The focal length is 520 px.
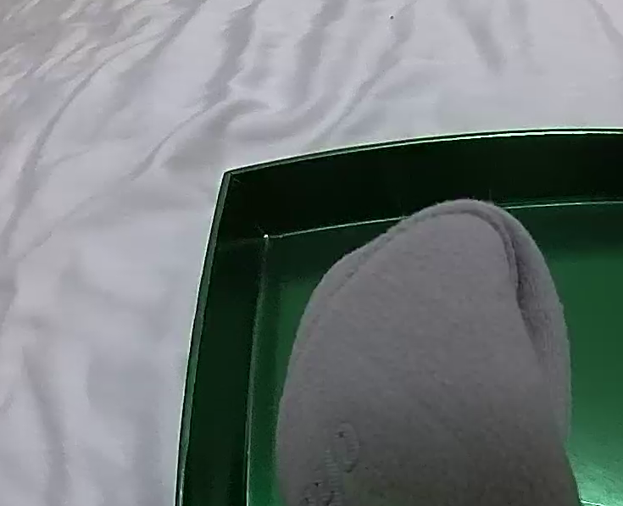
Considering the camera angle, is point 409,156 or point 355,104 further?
point 355,104

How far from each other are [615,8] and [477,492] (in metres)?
0.288

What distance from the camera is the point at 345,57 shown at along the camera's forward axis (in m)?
0.227

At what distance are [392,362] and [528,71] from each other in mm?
180

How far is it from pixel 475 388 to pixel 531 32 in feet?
0.720

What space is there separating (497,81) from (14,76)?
0.355 m

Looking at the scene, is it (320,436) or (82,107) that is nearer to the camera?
(320,436)

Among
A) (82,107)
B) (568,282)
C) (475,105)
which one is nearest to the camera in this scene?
(568,282)

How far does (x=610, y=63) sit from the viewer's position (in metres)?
0.197

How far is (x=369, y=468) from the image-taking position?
60mm

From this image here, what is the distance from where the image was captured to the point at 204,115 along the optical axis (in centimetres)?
21.9

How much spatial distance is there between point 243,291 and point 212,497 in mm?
63

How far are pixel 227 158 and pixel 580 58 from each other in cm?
15.6

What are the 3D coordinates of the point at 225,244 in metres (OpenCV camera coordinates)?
(-0.025, -0.003, 0.155)

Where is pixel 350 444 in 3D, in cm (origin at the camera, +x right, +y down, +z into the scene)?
(0.5, 2.4, 6.3)

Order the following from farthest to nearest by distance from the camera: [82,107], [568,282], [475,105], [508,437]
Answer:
1. [82,107]
2. [475,105]
3. [568,282]
4. [508,437]

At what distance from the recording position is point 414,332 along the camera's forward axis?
0.220 feet

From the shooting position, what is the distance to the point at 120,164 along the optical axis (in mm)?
211

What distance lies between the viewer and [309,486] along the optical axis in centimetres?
6.5

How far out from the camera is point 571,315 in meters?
0.134

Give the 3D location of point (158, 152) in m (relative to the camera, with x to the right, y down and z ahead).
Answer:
(-0.064, -0.044, 0.210)

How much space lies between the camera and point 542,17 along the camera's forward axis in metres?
0.230

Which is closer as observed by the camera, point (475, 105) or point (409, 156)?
point (409, 156)
